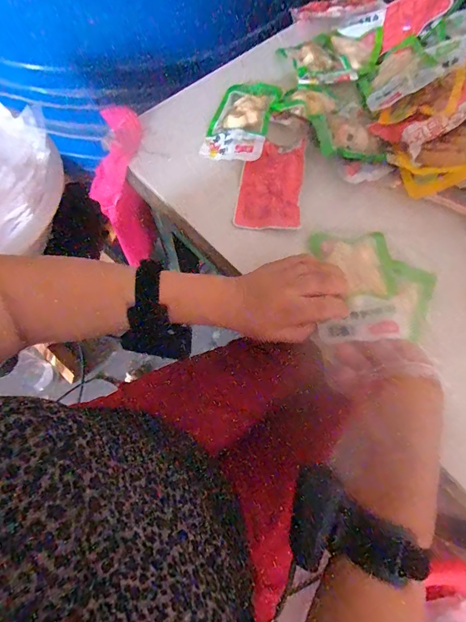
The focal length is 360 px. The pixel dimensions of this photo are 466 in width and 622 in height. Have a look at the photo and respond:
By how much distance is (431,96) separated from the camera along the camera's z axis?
407mm

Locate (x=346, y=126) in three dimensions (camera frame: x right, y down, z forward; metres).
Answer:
(0.136, -0.220, 0.427)

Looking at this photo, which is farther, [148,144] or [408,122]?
[148,144]

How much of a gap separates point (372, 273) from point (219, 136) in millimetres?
262

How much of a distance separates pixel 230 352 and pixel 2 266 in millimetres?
204

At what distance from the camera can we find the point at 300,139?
0.447 m

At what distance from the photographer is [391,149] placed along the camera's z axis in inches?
16.26

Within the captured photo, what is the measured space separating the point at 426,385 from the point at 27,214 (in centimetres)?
49.9

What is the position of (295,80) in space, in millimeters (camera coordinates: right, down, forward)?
(87, -318, 494)

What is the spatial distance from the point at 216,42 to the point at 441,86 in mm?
699

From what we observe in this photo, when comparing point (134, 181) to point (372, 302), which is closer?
point (372, 302)

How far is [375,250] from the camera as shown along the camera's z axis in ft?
1.285

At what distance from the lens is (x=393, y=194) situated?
1.375 feet

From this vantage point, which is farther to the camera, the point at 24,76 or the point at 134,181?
the point at 24,76

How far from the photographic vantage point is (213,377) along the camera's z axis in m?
0.322

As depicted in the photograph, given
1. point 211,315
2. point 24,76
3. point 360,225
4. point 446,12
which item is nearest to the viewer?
point 211,315

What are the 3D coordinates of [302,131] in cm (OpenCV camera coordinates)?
(8.8, -22.5, 45.1)

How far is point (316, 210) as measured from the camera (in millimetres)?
413

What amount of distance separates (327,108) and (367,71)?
102 mm

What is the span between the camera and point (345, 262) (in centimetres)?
38.0

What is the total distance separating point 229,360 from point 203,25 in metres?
0.882

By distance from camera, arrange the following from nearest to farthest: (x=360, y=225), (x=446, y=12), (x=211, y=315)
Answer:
(x=211, y=315) < (x=360, y=225) < (x=446, y=12)

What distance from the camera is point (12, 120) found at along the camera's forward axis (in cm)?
53.8
